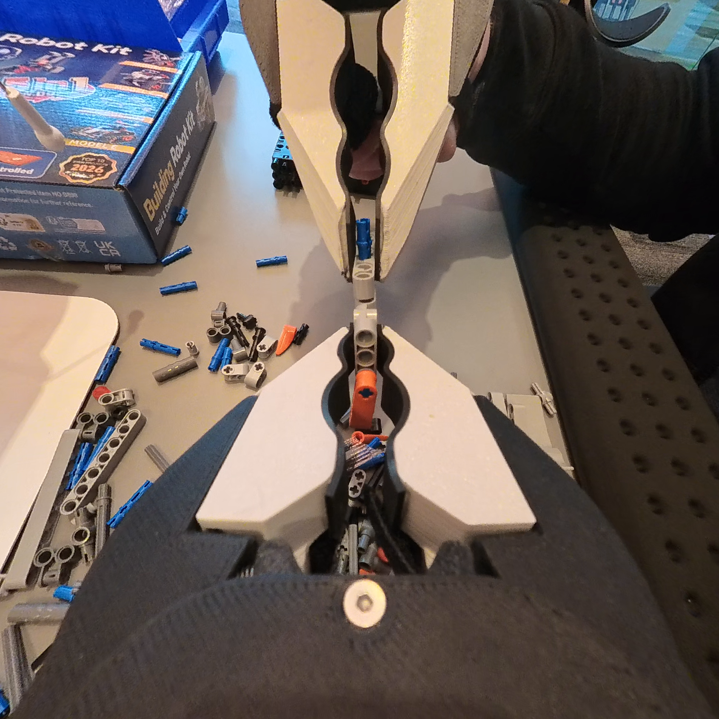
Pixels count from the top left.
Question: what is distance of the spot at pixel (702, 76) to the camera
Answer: Estimated at 251 mm.

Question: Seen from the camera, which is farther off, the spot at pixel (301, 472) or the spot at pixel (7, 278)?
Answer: It's the spot at pixel (7, 278).

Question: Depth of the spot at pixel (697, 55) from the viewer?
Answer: It's about 2984 mm away.

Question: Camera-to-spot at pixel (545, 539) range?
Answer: Close to 60 mm.

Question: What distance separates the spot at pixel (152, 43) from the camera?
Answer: It's 329 mm away.

